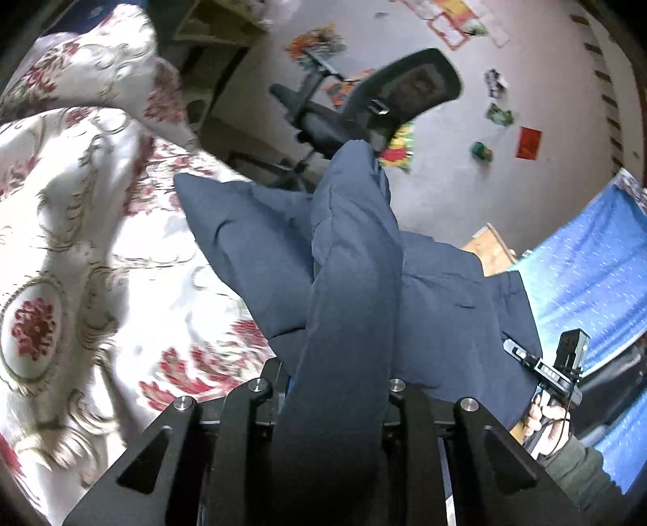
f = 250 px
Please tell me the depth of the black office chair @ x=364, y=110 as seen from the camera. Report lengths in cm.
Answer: ~70 centimetres.
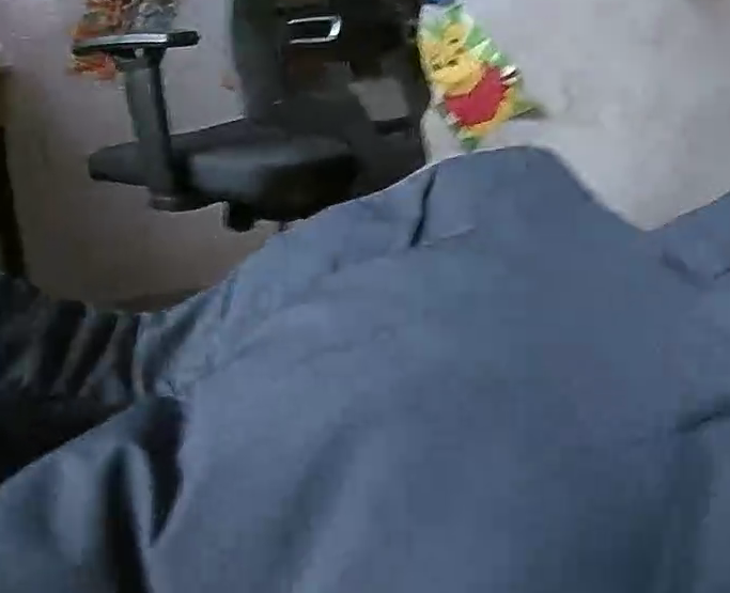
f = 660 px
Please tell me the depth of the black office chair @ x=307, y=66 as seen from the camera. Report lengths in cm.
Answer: ~86 centimetres.
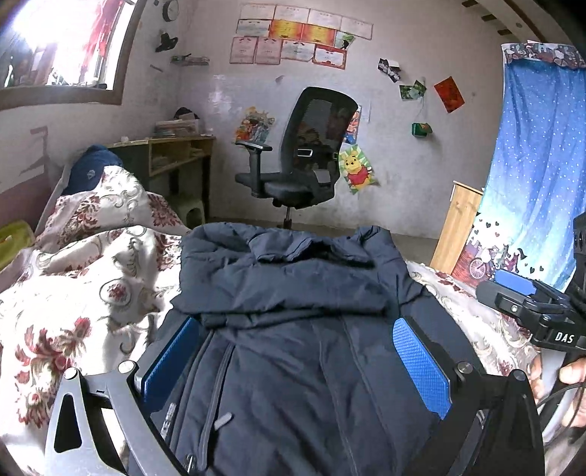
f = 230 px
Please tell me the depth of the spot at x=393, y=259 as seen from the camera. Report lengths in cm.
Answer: ~49 centimetres.
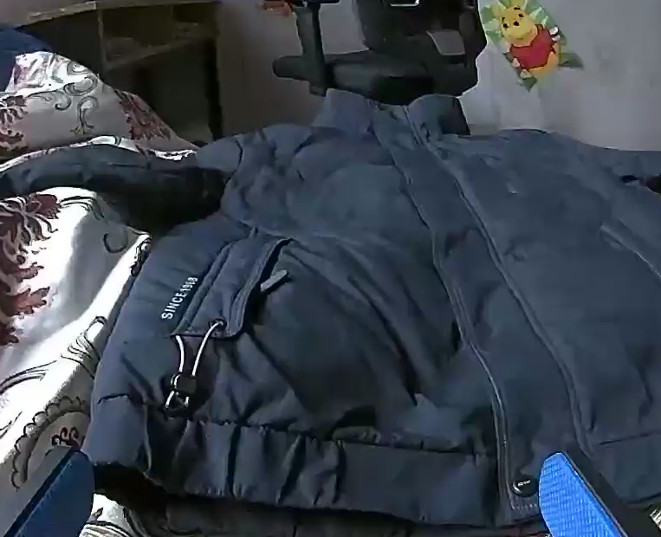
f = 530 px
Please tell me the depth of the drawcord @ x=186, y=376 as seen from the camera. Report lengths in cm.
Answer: ~25 centimetres.
